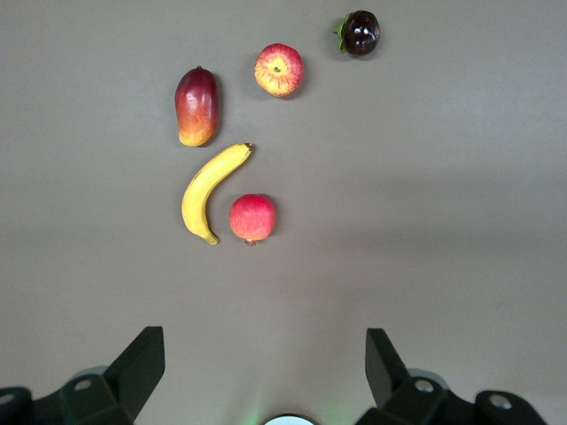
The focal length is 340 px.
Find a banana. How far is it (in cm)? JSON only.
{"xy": [198, 189], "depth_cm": 57.4}
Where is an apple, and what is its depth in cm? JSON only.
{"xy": [278, 71], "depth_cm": 50.5}
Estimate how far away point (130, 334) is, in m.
0.687
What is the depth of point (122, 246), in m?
0.646
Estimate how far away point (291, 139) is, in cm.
58.7
